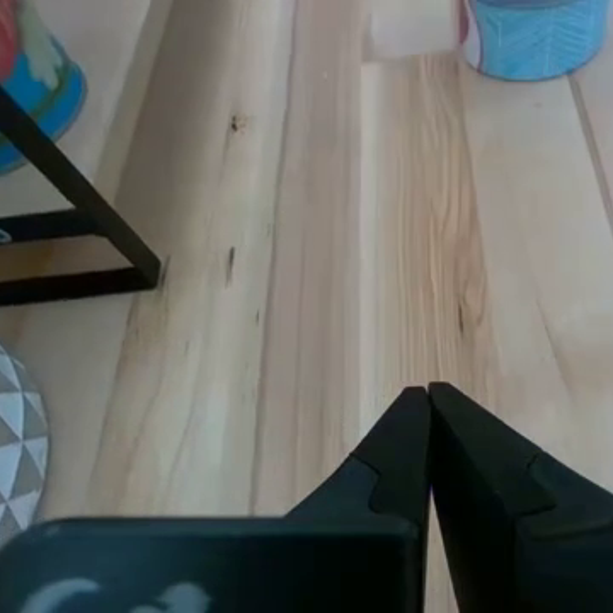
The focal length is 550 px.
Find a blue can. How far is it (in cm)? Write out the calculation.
Pixel: (532, 40)
Edge pixels: (462, 40), (601, 40)
Apparent span = 601 - 462 = 139 px
True span: about 5.7 cm
Distance from the camera = focal length * true span / apparent span = 550 * 5.7 / 139 = 22.6 cm
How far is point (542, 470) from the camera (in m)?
0.07
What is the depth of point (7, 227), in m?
0.18
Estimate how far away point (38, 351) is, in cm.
20.5
